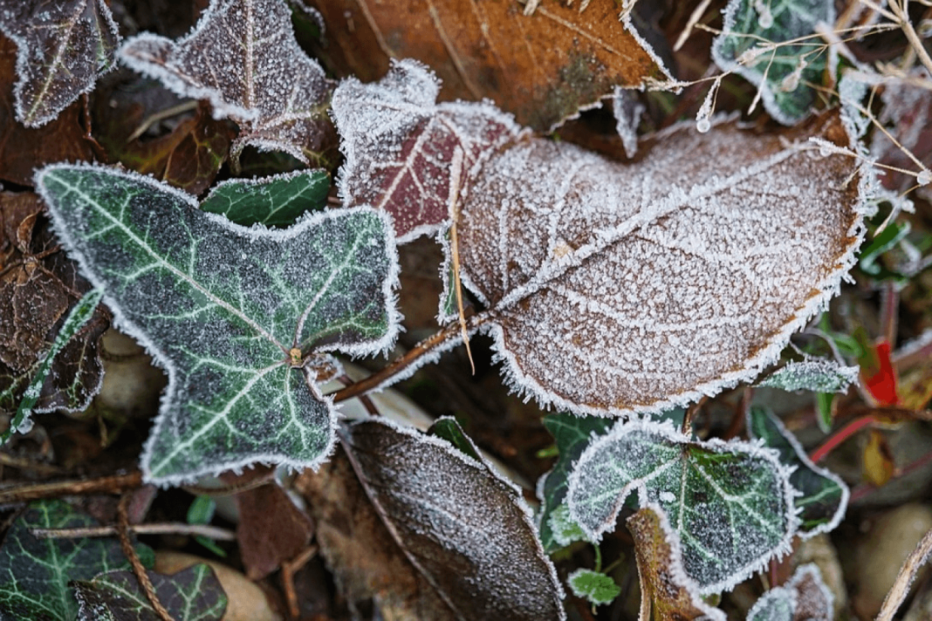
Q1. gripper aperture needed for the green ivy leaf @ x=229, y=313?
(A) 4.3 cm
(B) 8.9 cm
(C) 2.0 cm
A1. (A) 4.3 cm

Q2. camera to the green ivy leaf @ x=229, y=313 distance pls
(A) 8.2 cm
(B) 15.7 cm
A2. (B) 15.7 cm

